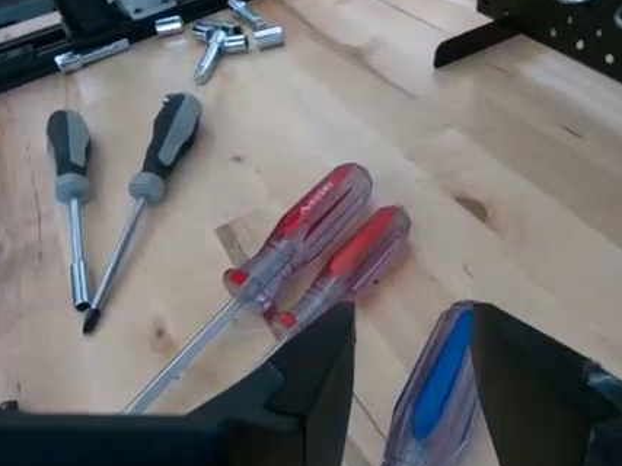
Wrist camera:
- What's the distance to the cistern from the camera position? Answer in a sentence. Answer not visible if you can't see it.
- not visible
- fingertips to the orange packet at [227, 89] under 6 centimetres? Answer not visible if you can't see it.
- not visible
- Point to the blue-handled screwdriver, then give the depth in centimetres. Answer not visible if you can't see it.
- [434, 380], 18.5 centimetres
